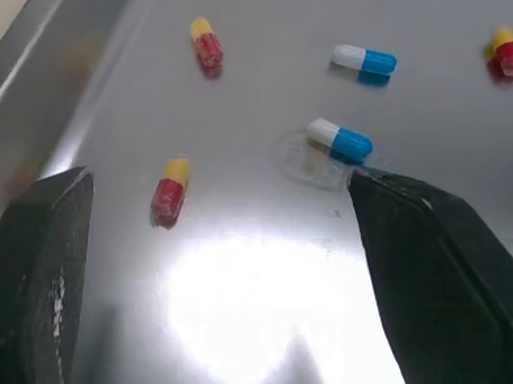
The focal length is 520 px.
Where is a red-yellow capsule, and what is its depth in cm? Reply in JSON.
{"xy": [169, 193], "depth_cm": 15.0}
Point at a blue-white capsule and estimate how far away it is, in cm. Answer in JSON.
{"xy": [356, 58], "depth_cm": 17.5}
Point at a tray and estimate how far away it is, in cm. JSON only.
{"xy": [231, 326], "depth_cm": 13.3}
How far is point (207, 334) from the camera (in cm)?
13.3
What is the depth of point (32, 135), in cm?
16.2
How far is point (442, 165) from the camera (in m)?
0.16
